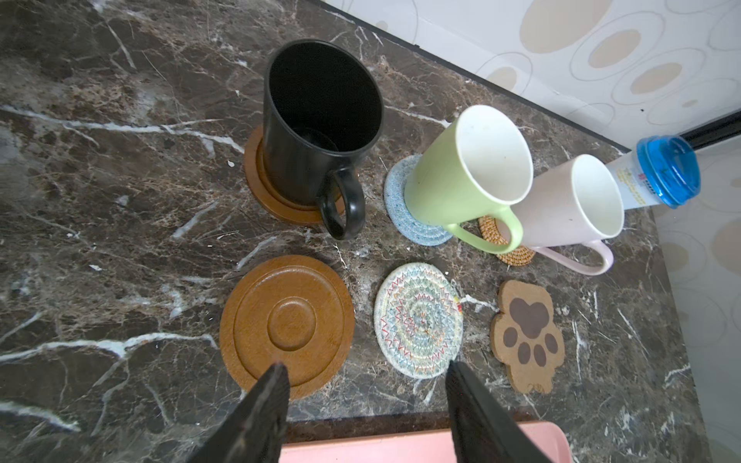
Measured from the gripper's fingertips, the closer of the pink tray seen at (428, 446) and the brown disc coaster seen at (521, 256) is the pink tray.
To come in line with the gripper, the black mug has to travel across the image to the right.
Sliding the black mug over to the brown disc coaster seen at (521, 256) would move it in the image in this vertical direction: down.
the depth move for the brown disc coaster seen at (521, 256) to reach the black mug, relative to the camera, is closer
